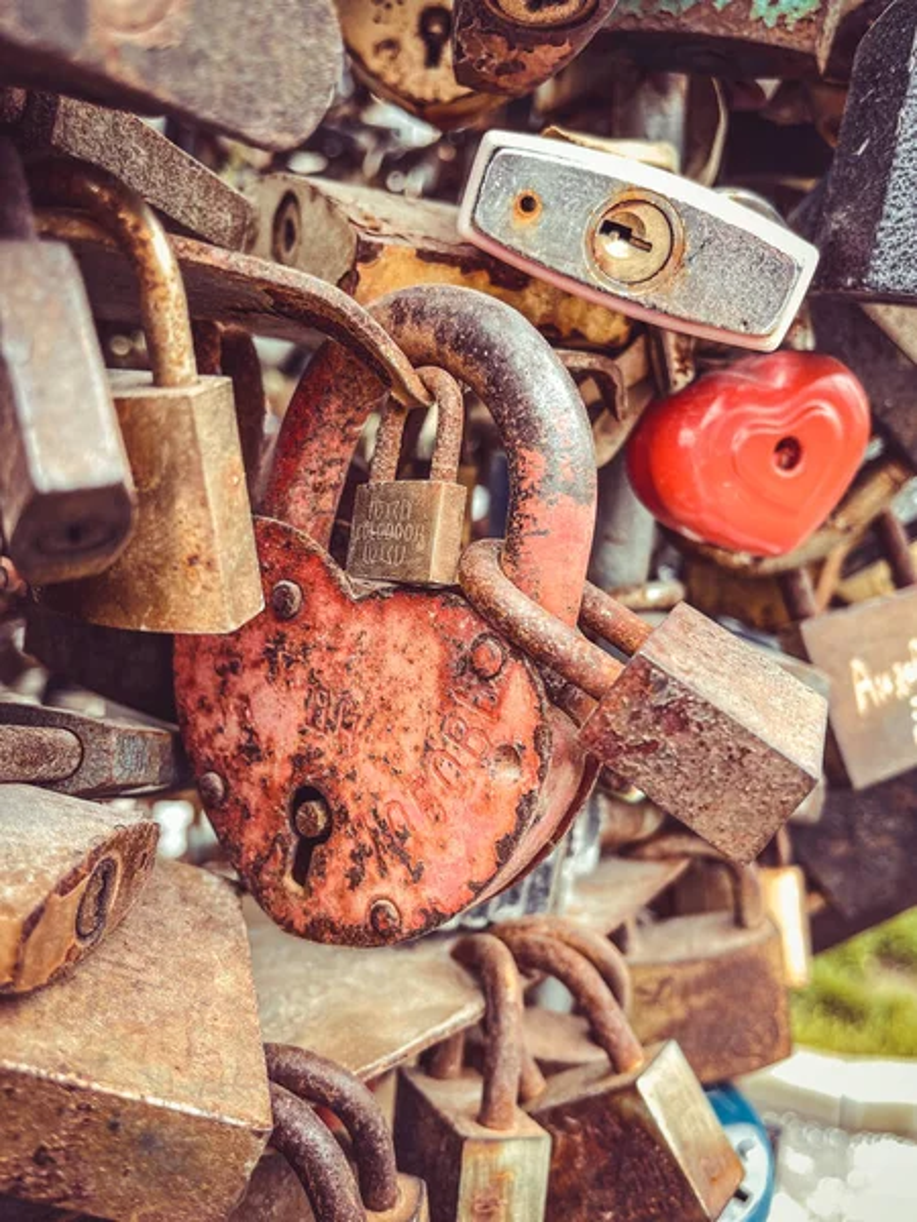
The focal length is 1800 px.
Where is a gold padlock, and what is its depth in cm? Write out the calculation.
Location: (166, 449)
Edges: (117, 180), (194, 632)
Span in pixels = sqrt((194 - 117)^2 + (632 - 180)^2) = 459 px
Real span: about 7.0 cm
Depth = focal length * real span / span in pixels = 1800 * 7.0 / 459 = 27.5 cm
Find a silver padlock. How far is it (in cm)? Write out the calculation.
Location: (634, 239)
Edges: (471, 178), (801, 300)
Span in pixels = sqrt((801 - 471)^2 + (300 - 178)^2) = 352 px
Real span: about 6.8 cm
Depth = focal length * real span / span in pixels = 1800 * 6.8 / 352 = 34.8 cm
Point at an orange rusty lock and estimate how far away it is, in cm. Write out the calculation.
Location: (396, 677)
Edges: (335, 939), (475, 292)
Span in pixels = sqrt((475 - 335)^2 + (939 - 292)^2) = 662 px
Real span: about 11.9 cm
Depth = focal length * real span / span in pixels = 1800 * 11.9 / 662 = 32.4 cm
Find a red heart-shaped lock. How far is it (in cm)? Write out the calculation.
Location: (752, 451)
Edges: (640, 497), (867, 404)
Span in pixels = sqrt((867 - 640)^2 + (497 - 404)^2) = 245 px
Real span: about 5.4 cm
Depth = focal length * real span / span in pixels = 1800 * 5.4 / 245 = 39.7 cm
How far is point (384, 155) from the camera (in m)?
0.48
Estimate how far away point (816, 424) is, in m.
0.40
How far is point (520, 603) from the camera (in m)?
0.30
